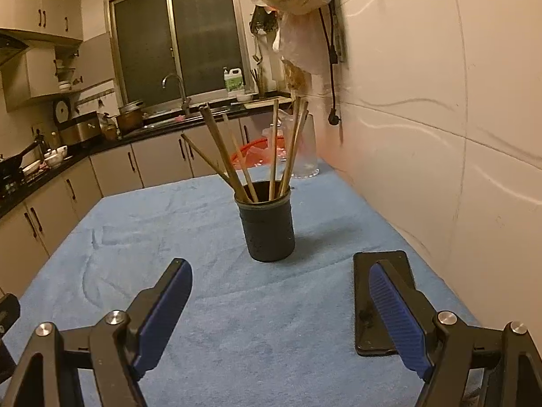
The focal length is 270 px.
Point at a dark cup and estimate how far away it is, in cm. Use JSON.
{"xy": [267, 225], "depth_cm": 37.1}
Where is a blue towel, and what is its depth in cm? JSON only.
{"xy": [260, 366], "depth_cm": 23.0}
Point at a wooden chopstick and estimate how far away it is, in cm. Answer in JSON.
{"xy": [272, 189], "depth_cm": 39.7}
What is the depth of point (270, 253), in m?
0.39
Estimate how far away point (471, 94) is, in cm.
30.3
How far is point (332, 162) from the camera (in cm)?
107.9
